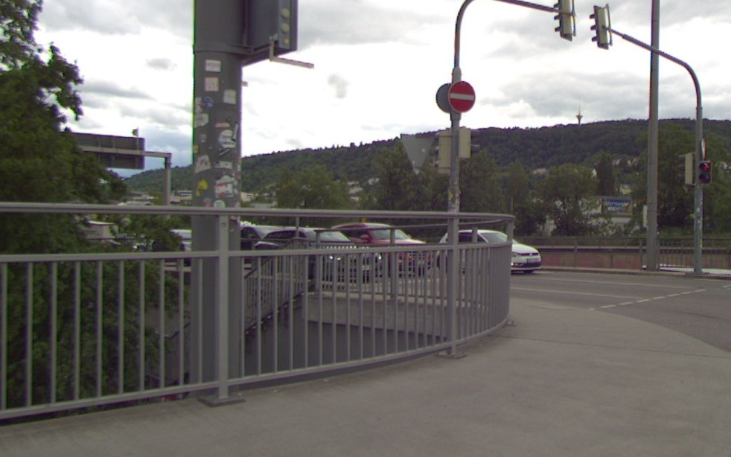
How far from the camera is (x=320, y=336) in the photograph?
1528 cm

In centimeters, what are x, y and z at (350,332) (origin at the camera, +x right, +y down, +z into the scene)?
(-25, 193, 1451)

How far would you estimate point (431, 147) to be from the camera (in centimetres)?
1443

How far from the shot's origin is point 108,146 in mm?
48824

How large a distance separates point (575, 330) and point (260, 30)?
502 centimetres

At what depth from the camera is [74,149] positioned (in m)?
15.1

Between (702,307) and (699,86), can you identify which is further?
(699,86)

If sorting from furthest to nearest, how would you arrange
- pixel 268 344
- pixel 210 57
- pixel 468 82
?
1. pixel 268 344
2. pixel 468 82
3. pixel 210 57

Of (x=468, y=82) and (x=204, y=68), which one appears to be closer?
(x=204, y=68)

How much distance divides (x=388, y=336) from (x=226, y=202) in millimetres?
8369

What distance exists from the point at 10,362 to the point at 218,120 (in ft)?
34.0

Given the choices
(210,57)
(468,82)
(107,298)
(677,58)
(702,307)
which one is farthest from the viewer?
(677,58)

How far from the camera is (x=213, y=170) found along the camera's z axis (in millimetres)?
5578

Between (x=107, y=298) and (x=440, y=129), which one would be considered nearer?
(x=107, y=298)

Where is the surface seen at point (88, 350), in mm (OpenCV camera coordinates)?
(-4480, 1937, 12882)

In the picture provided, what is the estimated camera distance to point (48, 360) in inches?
506

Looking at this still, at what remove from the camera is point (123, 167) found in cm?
4949

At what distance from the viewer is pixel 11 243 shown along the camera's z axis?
1298 cm

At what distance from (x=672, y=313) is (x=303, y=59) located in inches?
354

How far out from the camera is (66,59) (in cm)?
1420

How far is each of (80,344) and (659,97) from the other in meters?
17.1

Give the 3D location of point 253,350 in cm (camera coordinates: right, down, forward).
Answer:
(-250, 267, 1744)

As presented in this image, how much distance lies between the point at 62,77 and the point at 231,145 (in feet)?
32.3
